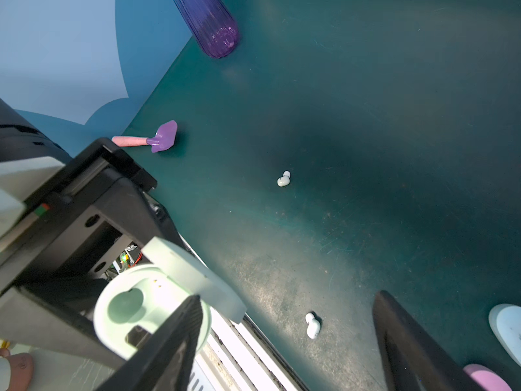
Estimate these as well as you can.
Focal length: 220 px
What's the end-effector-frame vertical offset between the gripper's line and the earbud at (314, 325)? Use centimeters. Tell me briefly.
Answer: Shift 20.7 cm down to line up.
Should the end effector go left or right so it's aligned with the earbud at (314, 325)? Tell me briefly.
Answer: For the earbud at (314, 325), it's right.
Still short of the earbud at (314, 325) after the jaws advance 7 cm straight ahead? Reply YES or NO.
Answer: YES
